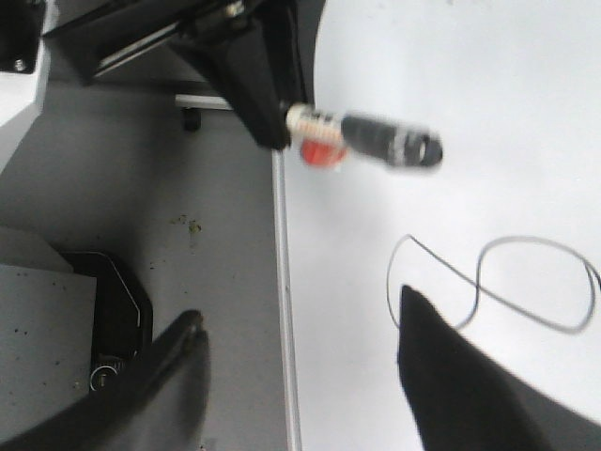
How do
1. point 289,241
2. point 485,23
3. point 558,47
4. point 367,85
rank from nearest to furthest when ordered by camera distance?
point 558,47, point 485,23, point 367,85, point 289,241

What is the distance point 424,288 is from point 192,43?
0.26 meters

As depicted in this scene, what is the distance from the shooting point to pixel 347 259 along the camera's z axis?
16.93 inches

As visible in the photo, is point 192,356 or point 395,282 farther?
point 395,282

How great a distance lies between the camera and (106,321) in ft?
3.11

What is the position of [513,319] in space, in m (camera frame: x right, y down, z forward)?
(0.146, 0.071, 0.315)

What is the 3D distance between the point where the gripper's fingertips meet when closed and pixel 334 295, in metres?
0.32

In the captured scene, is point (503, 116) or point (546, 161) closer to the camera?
point (546, 161)

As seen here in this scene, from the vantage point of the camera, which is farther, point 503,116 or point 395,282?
point 395,282

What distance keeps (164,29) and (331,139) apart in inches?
3.39

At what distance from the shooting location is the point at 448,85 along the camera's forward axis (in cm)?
38.4

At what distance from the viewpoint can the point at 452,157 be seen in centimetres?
36.9

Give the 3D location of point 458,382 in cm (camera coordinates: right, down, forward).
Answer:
(2.7, 2.8, 7.8)

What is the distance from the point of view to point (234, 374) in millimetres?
1098

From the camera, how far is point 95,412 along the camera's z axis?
2.77 inches

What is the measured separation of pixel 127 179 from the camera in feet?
3.91

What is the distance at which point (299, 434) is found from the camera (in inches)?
17.02

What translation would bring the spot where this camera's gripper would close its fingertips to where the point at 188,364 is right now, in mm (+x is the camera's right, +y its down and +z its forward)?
(-25, -2, -23)

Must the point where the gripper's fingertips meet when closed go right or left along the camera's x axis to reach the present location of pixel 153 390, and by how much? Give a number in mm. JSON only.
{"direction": "left", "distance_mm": 27}

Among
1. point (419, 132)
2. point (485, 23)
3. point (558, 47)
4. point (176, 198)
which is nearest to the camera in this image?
point (419, 132)

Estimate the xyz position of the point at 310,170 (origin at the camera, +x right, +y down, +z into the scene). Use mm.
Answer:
(14, -47, 493)

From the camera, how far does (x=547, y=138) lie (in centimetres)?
31.9

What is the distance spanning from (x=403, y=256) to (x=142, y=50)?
0.862 feet

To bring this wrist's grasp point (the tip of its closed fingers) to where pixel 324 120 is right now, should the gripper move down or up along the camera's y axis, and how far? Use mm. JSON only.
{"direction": "up", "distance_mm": 74}

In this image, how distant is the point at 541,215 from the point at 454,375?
27.2cm

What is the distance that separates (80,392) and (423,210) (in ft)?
2.31

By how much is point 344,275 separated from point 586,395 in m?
0.21
